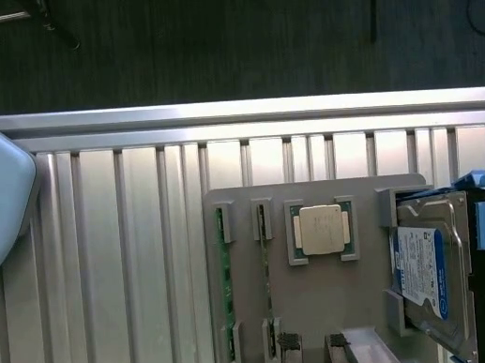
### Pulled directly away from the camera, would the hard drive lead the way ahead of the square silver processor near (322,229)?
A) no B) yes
A)

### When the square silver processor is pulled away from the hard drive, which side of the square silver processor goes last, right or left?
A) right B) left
A)

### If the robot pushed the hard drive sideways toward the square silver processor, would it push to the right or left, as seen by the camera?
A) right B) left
B)

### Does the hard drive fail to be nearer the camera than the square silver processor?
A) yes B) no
B)

